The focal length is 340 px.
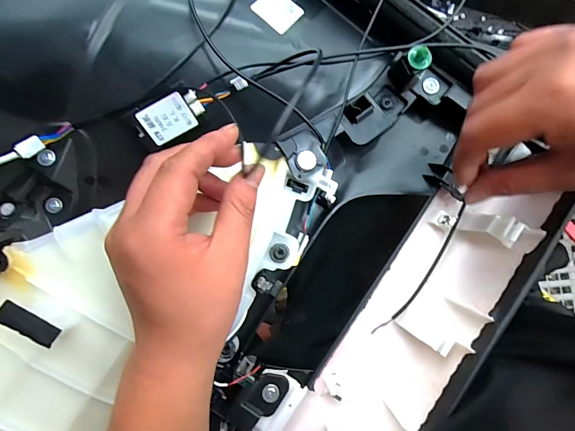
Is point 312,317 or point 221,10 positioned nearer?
point 221,10

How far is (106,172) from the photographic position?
12.01 inches

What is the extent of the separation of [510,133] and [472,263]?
0.423 ft

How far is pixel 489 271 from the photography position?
26.6cm

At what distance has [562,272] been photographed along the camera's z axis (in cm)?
77.1

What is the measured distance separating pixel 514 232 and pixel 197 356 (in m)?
0.231

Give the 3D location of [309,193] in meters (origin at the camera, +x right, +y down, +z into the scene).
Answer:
(0.018, -0.017, 0.273)

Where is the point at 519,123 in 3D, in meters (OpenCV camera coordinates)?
(0.120, -0.048, 0.176)

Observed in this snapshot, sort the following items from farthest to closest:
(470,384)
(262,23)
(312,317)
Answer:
(312,317) > (262,23) > (470,384)

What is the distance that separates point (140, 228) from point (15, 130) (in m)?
0.175

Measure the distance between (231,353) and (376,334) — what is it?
0.121m

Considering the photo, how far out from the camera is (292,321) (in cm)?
36.5

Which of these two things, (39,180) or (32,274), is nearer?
(32,274)

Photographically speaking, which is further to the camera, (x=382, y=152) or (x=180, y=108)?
(x=382, y=152)

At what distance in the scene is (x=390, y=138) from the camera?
0.307 metres

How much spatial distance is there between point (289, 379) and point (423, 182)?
0.202m

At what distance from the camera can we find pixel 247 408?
0.881 ft

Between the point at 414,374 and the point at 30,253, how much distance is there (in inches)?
11.83

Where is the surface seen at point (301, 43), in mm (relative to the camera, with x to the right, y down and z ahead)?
(12, -151, 297)

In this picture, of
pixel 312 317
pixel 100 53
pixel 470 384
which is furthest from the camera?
pixel 312 317

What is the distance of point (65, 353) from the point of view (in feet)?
0.827

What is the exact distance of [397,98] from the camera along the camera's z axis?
0.962 ft

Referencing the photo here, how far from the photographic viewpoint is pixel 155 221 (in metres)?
0.174
